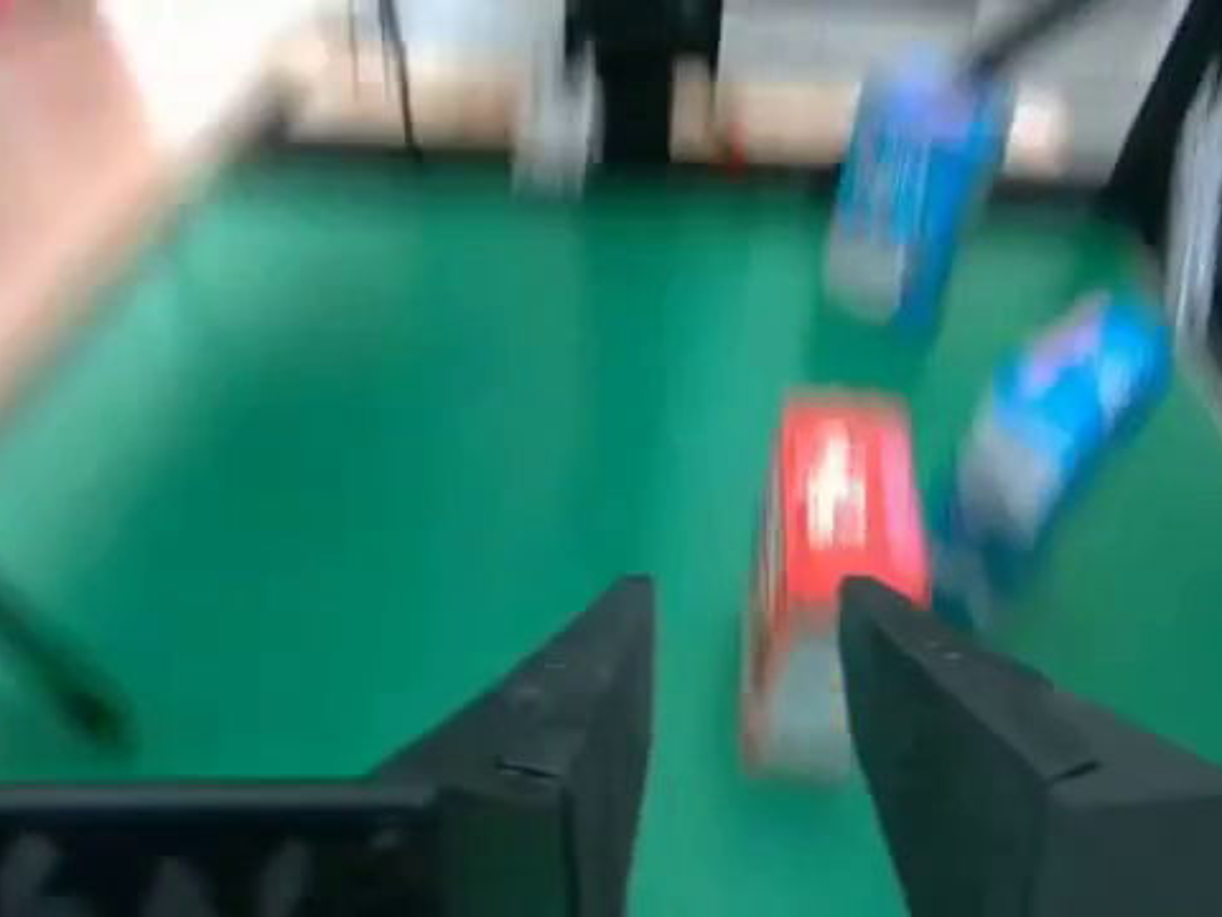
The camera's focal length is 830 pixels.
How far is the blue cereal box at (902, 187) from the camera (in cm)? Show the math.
Physical size ≈ 7.7 cm
Edges: (844, 171), (976, 208)
Size in pixels = √((976 - 844)² + (208 - 171)²) = 137 px
Depth = focal length × physical size / size in pixels = 830 × 7.7 / 137 = 46.6 cm
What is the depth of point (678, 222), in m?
0.571
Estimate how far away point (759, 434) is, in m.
0.441
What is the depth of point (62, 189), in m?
0.295
